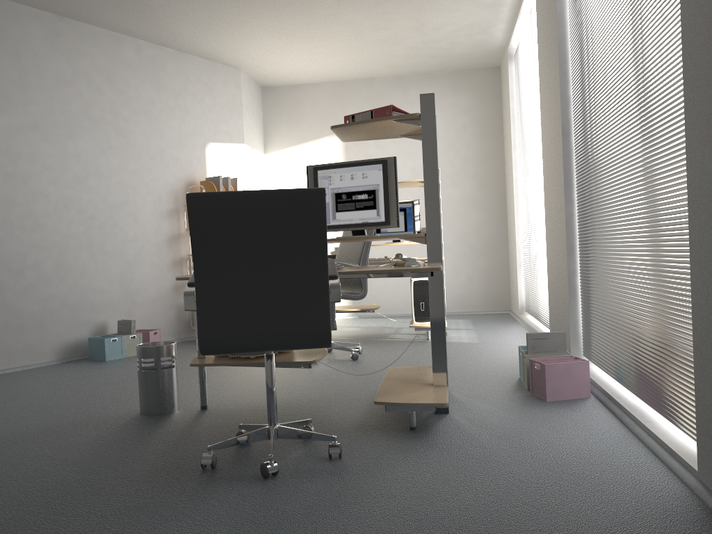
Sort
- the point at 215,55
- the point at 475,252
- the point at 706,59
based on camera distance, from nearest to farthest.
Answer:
the point at 706,59
the point at 215,55
the point at 475,252

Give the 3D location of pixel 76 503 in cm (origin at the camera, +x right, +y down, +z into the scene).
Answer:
(-95, 81, 210)

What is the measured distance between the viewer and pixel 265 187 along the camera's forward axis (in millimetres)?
7874

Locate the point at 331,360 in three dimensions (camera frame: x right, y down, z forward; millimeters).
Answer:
(-189, 715, 4715)

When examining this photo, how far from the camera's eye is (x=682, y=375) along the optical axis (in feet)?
7.42

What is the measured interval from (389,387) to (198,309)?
1.18m

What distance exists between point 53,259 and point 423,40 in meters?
4.17

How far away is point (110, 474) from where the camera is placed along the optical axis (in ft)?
7.80

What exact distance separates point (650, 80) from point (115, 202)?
473 centimetres

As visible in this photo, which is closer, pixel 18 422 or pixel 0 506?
pixel 0 506

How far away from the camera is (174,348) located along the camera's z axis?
3344 millimetres

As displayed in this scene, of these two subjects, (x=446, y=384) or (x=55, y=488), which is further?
(x=446, y=384)

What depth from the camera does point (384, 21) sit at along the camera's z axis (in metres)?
5.83

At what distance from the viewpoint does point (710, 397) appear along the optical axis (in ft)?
6.09

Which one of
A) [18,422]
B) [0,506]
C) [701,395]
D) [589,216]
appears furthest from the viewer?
[589,216]

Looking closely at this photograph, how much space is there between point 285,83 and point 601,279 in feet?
17.9

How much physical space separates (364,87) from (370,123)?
15.9 ft

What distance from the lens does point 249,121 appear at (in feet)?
24.1

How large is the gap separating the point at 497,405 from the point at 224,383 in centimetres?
182

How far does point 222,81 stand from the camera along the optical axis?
270 inches

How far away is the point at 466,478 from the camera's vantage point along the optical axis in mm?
2162

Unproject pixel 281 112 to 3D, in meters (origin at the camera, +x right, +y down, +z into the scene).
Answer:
(-0.95, -1.96, 7.87)

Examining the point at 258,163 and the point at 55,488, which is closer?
the point at 55,488
